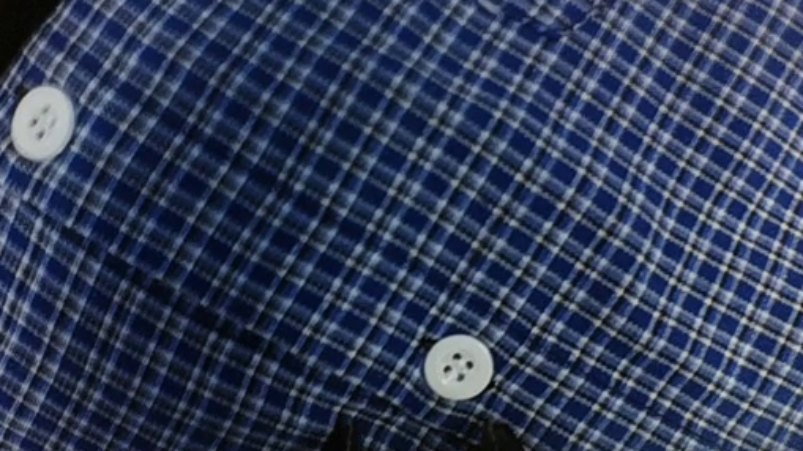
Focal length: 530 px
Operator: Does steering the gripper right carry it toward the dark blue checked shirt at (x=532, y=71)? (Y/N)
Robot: Y
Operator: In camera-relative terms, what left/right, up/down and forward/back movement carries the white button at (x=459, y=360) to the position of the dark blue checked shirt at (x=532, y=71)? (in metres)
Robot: Right by 0.014 metres, up by 0.054 metres and forward by 0.003 metres
